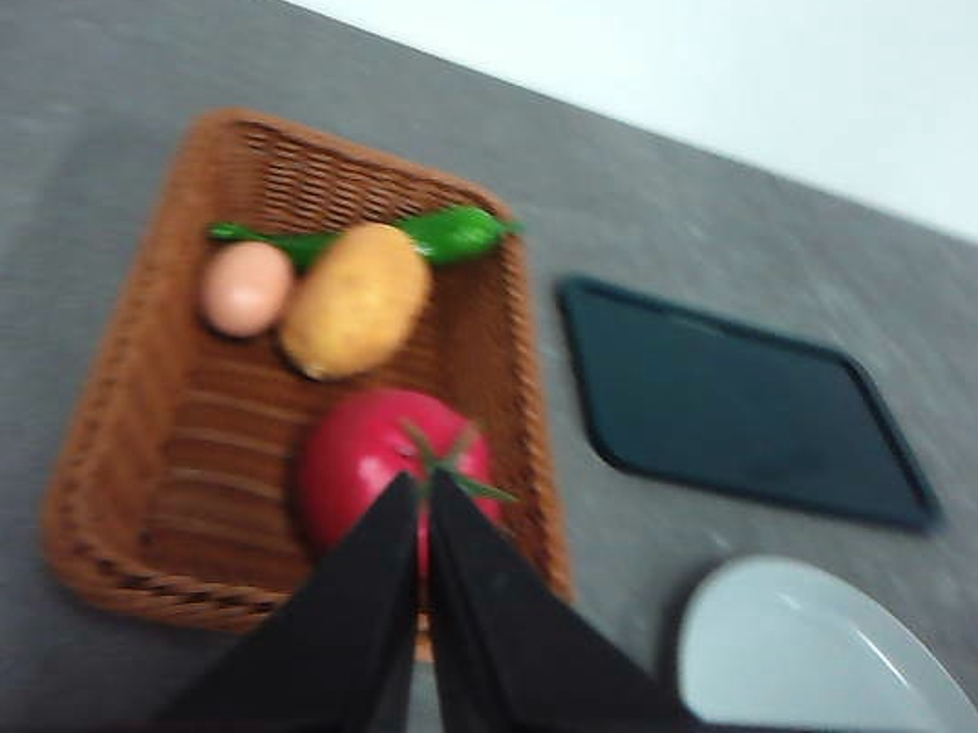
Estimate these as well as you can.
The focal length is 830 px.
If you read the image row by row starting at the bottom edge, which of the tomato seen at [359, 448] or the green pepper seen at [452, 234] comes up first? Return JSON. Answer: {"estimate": "the tomato"}
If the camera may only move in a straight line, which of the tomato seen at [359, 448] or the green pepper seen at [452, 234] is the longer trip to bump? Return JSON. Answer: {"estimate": "the green pepper"}
